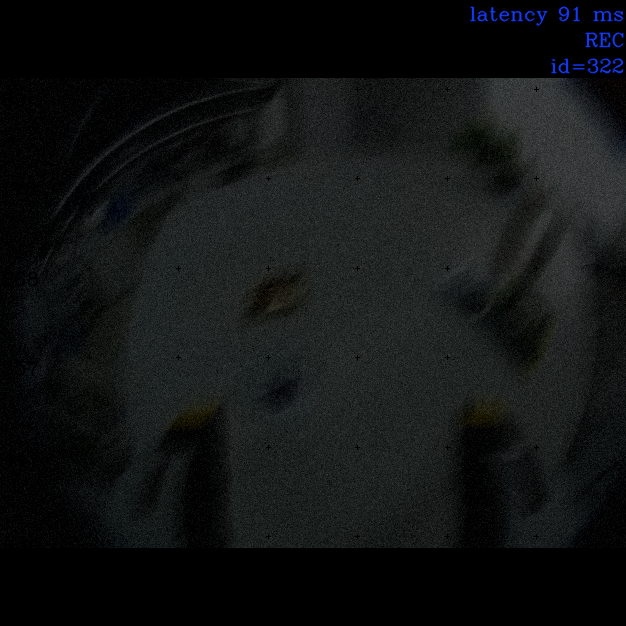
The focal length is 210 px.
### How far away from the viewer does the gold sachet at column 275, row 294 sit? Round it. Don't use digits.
Nine inches

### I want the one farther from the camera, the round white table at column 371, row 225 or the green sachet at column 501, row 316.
The round white table

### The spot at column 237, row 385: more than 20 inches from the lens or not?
Nope

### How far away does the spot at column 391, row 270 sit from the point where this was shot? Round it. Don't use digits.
Nine inches

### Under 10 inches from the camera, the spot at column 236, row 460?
Yep

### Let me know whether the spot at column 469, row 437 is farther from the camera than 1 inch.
Yep

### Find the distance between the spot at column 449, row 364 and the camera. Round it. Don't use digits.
Six inches

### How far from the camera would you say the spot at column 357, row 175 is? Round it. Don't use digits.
Twenty inches

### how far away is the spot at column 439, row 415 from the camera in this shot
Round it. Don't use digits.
Five inches

